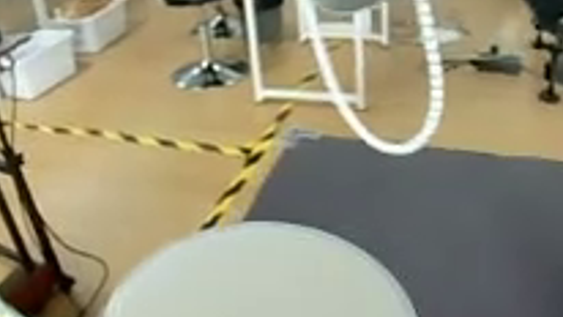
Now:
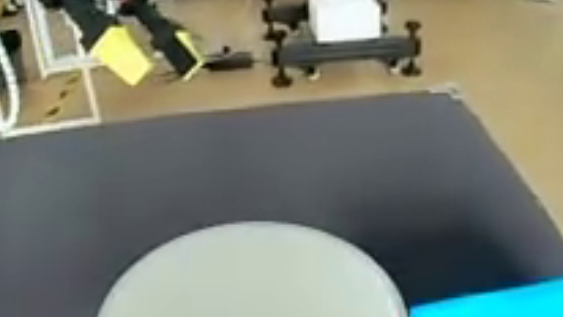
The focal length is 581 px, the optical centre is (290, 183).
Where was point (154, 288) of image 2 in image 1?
moved
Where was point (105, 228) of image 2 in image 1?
[495, 299]
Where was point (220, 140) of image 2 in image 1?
out of view
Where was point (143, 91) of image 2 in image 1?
[406, 76]
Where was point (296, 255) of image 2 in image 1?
moved
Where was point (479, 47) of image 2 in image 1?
out of view
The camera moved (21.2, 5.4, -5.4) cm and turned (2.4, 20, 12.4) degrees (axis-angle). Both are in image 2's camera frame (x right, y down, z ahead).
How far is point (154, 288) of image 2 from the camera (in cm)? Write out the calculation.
In image 1: it moved, so can't triangulate
Depth by eye ≈ 8.1 cm
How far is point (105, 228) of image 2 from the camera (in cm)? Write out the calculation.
In image 1: (495, 299)
Lens distortion: too large to triangulate
Depth by eye ≈ 55.9 cm
